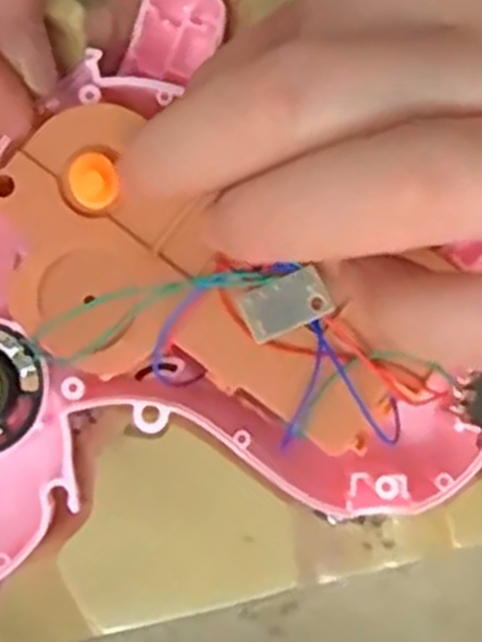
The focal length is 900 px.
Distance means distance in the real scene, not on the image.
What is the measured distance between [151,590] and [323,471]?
0.136 ft

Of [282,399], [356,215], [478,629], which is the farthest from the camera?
[478,629]

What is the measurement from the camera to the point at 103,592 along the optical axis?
18.3 cm

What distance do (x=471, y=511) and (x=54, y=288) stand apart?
3.75 inches

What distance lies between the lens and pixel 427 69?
128mm

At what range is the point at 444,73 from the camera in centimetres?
12.7

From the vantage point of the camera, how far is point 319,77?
125 mm

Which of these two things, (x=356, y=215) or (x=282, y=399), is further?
(x=282, y=399)

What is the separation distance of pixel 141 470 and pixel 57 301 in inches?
1.53

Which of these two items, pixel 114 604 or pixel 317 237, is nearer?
pixel 317 237

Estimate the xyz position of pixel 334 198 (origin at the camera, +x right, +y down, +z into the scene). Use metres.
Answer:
(0.013, -0.017, 0.121)

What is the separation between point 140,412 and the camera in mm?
184

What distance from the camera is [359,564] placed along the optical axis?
0.634 feet

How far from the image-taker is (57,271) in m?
0.179

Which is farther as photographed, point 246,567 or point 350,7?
point 246,567

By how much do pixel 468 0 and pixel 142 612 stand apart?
0.422 feet

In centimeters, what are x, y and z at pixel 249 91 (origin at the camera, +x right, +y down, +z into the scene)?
(0.1, -3.3, 12.7)

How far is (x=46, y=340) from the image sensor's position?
0.180 m

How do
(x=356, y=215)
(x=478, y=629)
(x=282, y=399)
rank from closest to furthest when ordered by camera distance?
(x=356, y=215) < (x=282, y=399) < (x=478, y=629)

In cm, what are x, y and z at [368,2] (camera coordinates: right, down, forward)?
(2.1, -5.2, 14.4)

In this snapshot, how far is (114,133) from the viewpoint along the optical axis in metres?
0.178
